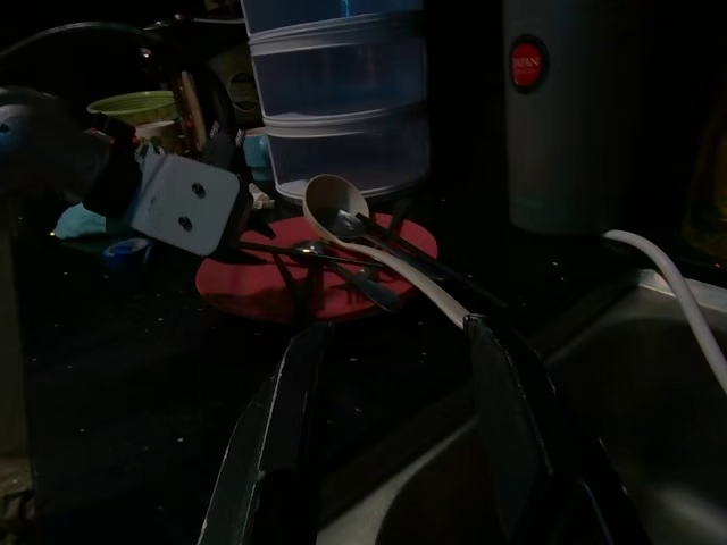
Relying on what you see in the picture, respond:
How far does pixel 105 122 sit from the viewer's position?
286mm

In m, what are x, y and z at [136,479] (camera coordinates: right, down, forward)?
(-0.115, 0.110, 0.231)

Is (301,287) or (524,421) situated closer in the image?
(524,421)

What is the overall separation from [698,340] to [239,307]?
14.08 inches

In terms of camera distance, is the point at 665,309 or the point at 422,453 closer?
the point at 422,453

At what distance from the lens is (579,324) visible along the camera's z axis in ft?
1.217

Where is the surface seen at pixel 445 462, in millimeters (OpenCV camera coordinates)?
(52, 126, 289)

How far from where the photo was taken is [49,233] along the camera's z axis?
0.576m

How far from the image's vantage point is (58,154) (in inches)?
10.31

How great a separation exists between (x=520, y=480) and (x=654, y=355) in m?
0.367

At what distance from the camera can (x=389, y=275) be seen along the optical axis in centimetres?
39.2

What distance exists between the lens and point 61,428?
0.267 metres

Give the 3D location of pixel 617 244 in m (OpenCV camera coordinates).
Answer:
(0.235, -0.017, 0.424)

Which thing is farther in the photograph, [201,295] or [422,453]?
[201,295]

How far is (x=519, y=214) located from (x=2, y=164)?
0.415 metres

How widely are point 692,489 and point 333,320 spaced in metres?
0.337

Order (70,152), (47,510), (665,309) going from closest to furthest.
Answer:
(47,510)
(70,152)
(665,309)

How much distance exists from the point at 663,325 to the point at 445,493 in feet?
0.741

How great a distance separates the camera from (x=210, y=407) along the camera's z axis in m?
0.276

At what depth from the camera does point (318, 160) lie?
58.5cm

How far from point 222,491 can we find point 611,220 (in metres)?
0.446

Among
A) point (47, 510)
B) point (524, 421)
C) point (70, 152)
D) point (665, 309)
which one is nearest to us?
point (524, 421)

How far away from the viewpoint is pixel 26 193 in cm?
27.0
